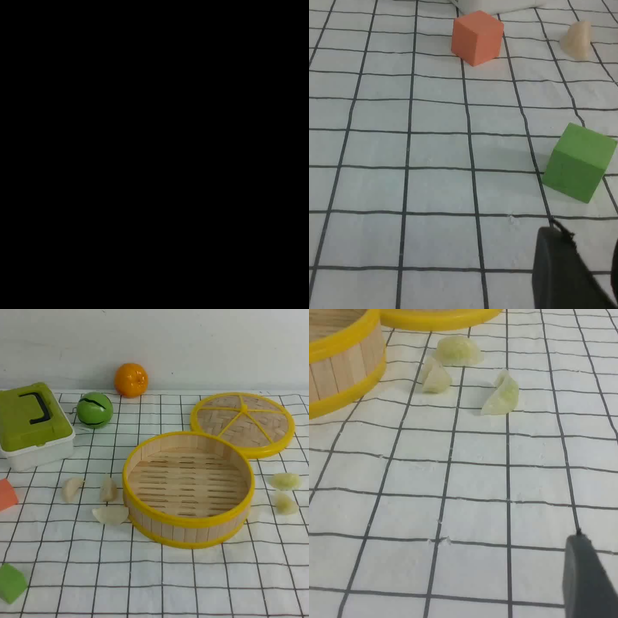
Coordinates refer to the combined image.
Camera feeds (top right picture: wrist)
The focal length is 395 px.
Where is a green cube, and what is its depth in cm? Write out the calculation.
Location: (578, 162)
Opposite edges: (564, 194), (592, 130)
Size in pixels = √((592 − 564)² + (194 − 130)²) = 70 px
Actual size ≈ 4.8 cm
Depth = focal length × actual size / size in pixels = 395 × 4.8 / 70 = 27.1 cm
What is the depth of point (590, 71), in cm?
40.5
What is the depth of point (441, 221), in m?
0.26
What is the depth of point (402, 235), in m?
0.25
